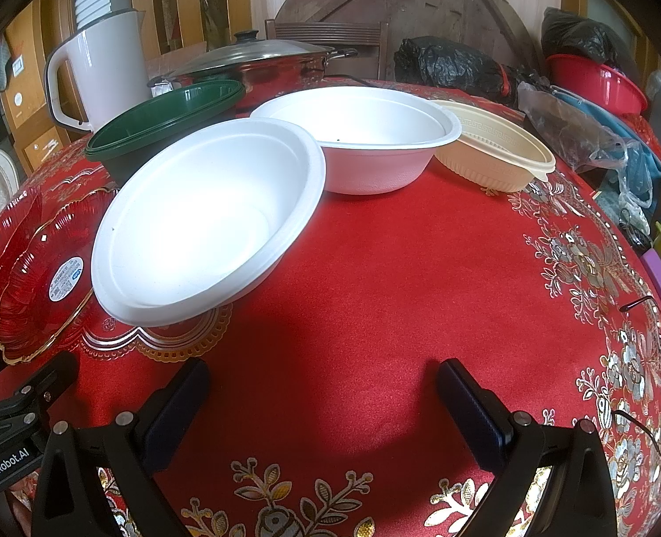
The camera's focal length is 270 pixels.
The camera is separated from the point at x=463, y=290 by 0.164 meters.
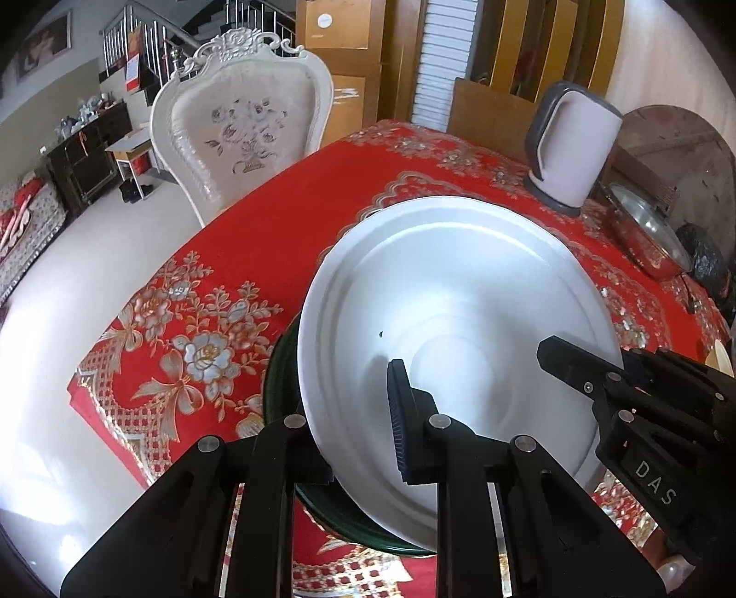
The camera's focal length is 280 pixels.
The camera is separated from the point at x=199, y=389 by 0.199 meters.
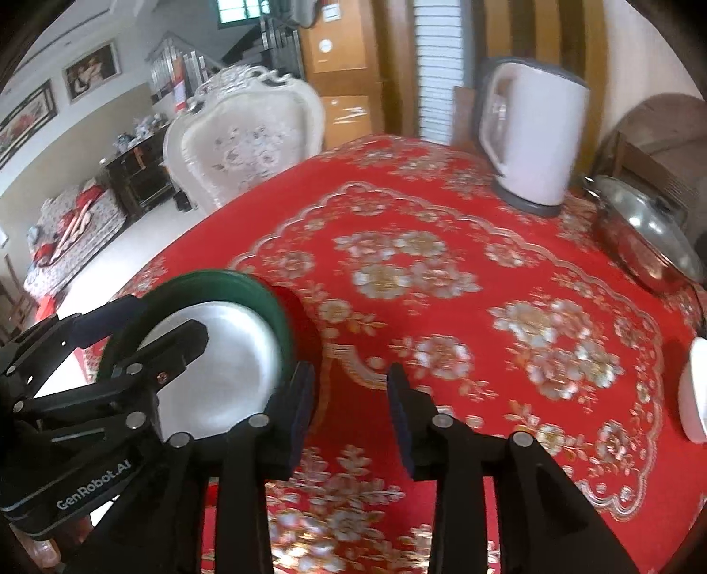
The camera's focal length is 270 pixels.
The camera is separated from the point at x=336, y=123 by 1.022 meters.
